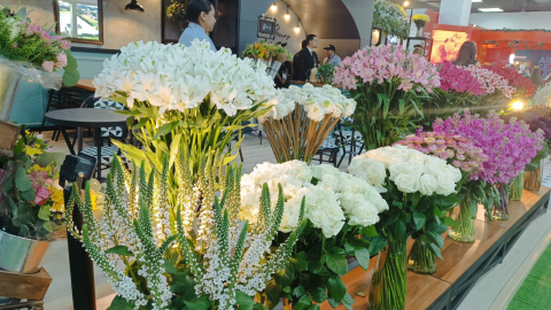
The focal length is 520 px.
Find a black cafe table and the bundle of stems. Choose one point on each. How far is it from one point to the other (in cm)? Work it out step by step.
Black cafe table: at (85, 122), depth ≈ 425.6 cm
Bundle of stems: at (297, 134), depth ≈ 232.7 cm
Offset in the image plane ≈ 165.8 cm
Depth offset = 425.6 - 232.7 = 192.9 cm
Total distance = sqrt(offset in the image plane^2 + depth offset^2) = sqrt(165.8^2 + 192.9^2) = 254.4 cm
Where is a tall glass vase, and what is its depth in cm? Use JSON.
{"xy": [464, 224], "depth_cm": 251.2}
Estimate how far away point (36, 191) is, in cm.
188.8
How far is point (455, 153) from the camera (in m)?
2.042
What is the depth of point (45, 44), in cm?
200.2
